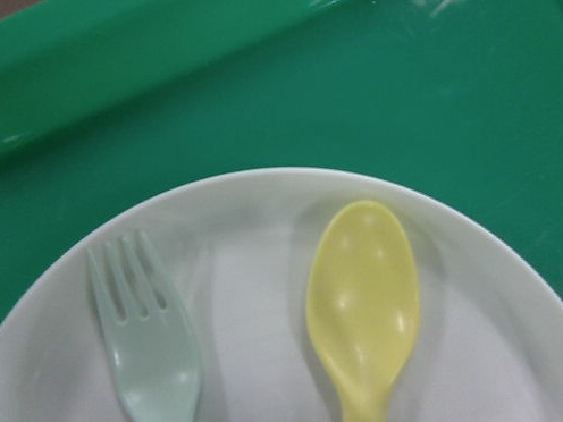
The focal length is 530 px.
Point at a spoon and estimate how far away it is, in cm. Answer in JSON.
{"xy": [361, 300], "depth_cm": 15.1}
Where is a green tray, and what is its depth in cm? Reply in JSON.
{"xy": [293, 58], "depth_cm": 17.7}
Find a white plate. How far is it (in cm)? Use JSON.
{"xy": [519, 364], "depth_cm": 15.3}
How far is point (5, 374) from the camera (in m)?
0.14
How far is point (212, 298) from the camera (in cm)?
15.8
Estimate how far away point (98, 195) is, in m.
0.17
